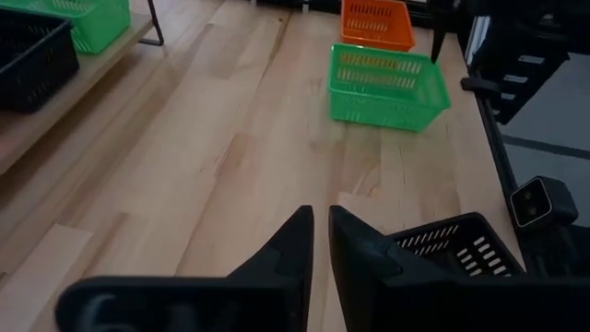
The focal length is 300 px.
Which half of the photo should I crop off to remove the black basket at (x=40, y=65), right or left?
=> left
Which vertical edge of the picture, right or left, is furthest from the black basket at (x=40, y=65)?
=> right
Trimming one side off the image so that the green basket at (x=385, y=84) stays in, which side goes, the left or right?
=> left
